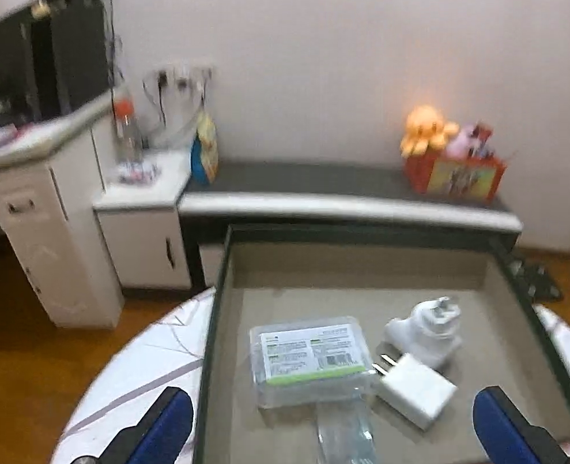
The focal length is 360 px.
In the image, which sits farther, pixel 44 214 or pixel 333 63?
pixel 333 63

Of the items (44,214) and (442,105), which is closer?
(44,214)

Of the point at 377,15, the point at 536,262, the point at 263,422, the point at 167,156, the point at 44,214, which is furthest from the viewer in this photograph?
the point at 536,262

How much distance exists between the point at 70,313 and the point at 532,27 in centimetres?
197.4

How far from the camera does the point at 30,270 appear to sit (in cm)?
97.1

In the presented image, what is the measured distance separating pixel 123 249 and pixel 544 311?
3.789 feet

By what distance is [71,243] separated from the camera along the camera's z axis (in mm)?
918

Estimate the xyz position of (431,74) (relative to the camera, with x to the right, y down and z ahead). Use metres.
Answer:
(0.491, -0.578, 1.101)

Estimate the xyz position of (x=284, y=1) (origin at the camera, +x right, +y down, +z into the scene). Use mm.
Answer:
(-28, -763, 993)

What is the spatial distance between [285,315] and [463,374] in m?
0.166

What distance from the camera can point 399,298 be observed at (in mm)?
329

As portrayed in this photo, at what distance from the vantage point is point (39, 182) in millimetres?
792

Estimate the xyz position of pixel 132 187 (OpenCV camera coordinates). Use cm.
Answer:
(-49.7, -15.7, 108.4)

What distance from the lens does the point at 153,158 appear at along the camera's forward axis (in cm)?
125.5

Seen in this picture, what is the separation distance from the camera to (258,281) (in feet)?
1.119

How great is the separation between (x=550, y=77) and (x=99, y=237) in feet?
5.763

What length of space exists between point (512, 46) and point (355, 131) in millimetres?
704

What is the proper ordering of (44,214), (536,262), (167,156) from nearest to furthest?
(44,214), (167,156), (536,262)

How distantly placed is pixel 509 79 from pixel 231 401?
4.605 ft

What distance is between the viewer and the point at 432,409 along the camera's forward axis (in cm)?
20.8

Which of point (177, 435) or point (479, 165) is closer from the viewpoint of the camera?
point (177, 435)

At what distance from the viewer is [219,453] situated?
197 millimetres

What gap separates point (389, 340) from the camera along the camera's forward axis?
0.887 ft
